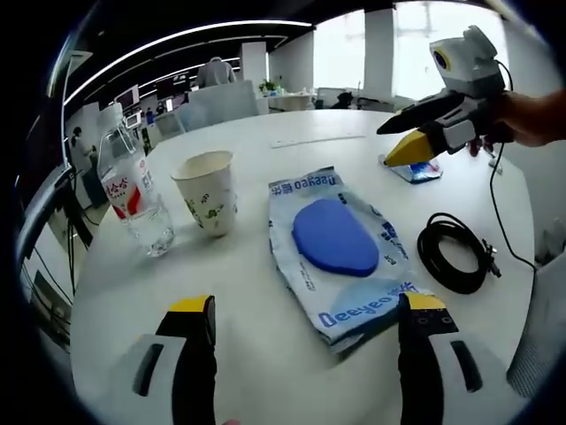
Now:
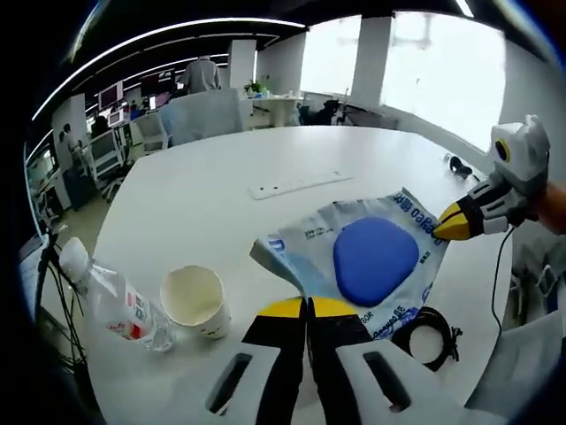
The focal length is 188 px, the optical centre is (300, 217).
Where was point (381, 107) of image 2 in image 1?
[394, 98]
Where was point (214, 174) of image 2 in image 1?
[234, 139]
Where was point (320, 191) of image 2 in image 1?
[332, 142]
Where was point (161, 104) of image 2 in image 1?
[178, 105]
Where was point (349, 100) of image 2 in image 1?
[362, 93]
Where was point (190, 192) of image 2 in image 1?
[211, 150]
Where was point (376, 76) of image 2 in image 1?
[385, 68]
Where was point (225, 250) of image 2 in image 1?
[241, 176]
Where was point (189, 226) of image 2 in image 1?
hidden
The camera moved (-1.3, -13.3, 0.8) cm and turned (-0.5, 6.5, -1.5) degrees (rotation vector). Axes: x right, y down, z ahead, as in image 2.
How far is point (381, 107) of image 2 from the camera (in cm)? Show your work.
In image 1: (394, 98)
Lens distortion: too large to triangulate
Depth ~ 224.4 cm
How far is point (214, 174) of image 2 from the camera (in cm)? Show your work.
In image 1: (234, 139)
Lens distortion: too large to triangulate
Depth ~ 48.6 cm
